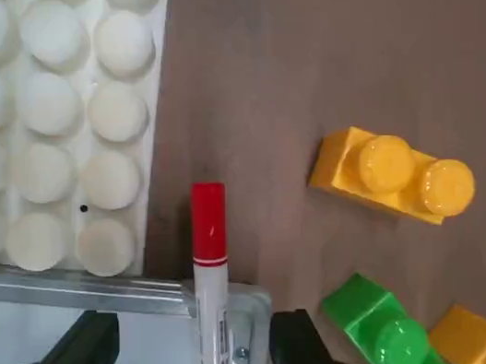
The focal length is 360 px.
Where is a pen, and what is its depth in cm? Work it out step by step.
Pixel: (207, 258)
Opposite edges: (196, 304), (226, 303)
Span in pixels = √((226 - 196)² + (304 - 303)²) = 30 px
Actual span ≈ 1.4 cm
Distance from the camera = focal length · actual span / span in pixels = 360 · 1.4 / 30 = 16.8 cm
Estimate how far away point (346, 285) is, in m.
0.214
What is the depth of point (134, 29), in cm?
15.7
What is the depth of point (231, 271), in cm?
20.9
